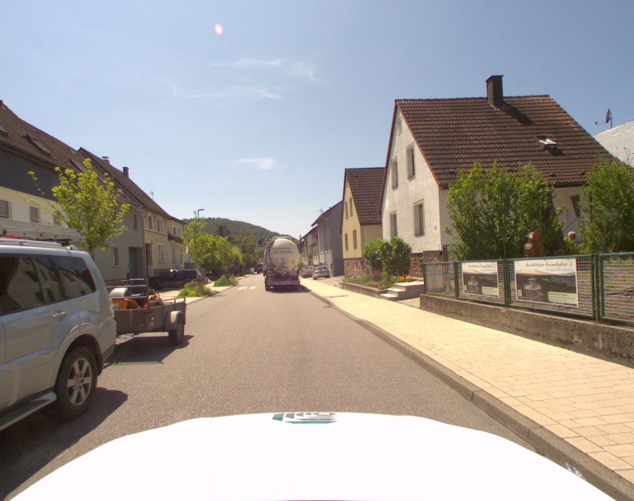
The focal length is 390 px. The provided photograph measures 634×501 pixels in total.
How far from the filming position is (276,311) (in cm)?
1403

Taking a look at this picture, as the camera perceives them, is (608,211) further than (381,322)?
Yes

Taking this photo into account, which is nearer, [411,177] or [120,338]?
[120,338]

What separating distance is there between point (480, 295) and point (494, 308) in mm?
860

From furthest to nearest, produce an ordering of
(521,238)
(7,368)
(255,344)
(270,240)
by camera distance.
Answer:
(270,240), (521,238), (255,344), (7,368)

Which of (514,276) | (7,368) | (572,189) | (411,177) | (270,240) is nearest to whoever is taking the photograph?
(7,368)

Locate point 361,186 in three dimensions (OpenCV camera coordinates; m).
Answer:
(3.59, -5.11, 32.17)

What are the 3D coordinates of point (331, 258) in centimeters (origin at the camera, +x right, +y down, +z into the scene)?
(169, 101, 4615)

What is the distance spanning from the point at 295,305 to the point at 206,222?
43.4 feet

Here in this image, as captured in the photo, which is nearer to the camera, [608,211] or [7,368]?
[7,368]

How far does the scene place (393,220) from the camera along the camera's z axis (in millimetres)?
22269

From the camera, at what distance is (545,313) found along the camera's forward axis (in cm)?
638

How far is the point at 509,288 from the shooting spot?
733 centimetres

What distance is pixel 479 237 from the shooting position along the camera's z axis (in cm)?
1106

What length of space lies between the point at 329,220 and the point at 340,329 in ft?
125

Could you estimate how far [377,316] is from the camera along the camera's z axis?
36.0 ft

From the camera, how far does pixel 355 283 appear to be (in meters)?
22.2

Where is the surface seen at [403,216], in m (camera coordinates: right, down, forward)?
(4.36, -1.68, 20.11)

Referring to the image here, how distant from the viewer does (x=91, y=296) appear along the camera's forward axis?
4446mm

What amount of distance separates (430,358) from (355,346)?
1801mm

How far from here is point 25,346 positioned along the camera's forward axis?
3212 mm

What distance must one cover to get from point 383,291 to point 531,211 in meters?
6.53

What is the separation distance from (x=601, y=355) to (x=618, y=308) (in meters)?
0.86
